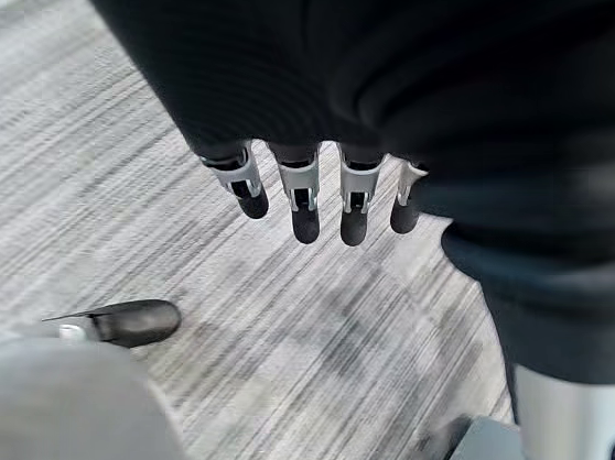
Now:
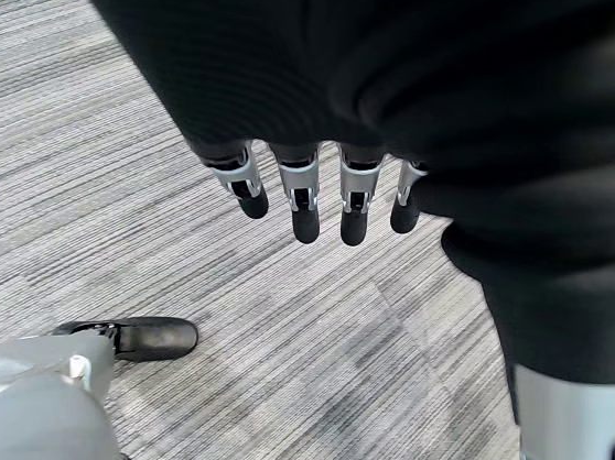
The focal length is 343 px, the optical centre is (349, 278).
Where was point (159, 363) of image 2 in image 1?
[146, 347]
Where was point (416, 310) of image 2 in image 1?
[391, 251]
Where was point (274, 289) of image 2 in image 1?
[247, 254]
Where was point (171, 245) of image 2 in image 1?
[126, 226]
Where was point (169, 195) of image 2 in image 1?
[109, 172]
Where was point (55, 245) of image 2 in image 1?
[0, 247]
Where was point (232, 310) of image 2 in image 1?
[208, 282]
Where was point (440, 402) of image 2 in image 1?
[428, 332]
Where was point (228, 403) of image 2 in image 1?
[226, 372]
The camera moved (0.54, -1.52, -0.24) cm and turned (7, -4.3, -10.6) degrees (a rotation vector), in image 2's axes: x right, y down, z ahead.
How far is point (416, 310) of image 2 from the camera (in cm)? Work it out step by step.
Same point in image 1: (391, 251)
Lens distortion: small
With the camera's turn undone = (391, 251) rotated by (-7, 4.3, 10.6) degrees = (418, 303)
Disparity in y = 303 − 310 = -7 px, too small to triangulate
Estimated depth ≈ 64.5 cm
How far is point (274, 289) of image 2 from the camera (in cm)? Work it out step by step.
Same point in image 1: (247, 254)
Lens distortion: small
With the camera's turn undone = (247, 254) rotated by (-7, 4.3, 10.6) degrees = (277, 280)
Disparity in y = 280 − 289 = -9 px, too small to triangulate
Estimated depth ≈ 55.4 cm
